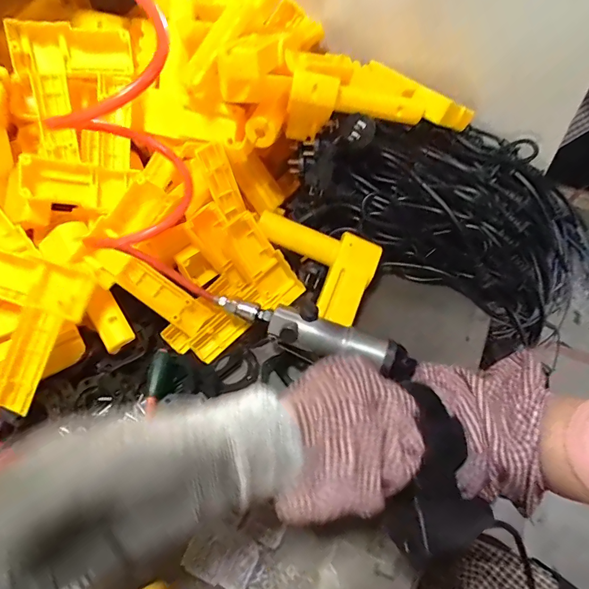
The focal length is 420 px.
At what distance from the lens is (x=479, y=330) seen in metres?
0.46

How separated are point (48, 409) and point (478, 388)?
1.253 feet

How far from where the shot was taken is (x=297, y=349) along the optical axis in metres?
0.42

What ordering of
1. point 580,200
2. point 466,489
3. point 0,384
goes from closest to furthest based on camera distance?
point 466,489 → point 0,384 → point 580,200

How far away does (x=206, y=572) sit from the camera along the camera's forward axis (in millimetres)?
339

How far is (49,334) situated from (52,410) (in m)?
0.07

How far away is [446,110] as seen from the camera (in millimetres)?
460

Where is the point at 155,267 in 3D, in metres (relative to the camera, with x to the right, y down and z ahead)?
(-0.141, -0.028, 0.424)

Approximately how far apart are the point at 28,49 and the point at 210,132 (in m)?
0.20

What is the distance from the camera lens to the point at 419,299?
0.48 metres

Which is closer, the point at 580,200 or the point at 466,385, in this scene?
the point at 466,385

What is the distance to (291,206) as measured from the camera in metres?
0.57

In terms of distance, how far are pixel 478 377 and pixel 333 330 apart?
0.16 meters

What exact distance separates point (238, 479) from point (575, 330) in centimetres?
132.9

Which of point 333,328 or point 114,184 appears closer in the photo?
point 333,328

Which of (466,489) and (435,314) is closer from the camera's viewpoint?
(466,489)

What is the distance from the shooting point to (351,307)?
456mm

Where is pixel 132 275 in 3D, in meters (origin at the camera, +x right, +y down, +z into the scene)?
(-0.167, -0.020, 0.432)

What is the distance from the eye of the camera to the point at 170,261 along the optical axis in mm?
490

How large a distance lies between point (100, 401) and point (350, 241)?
31.2 cm

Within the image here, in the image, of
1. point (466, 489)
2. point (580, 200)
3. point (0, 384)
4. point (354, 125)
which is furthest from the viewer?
point (580, 200)

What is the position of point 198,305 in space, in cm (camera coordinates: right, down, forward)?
(-10.1, 1.1, 43.8)

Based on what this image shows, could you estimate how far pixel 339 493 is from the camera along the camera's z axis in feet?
0.78
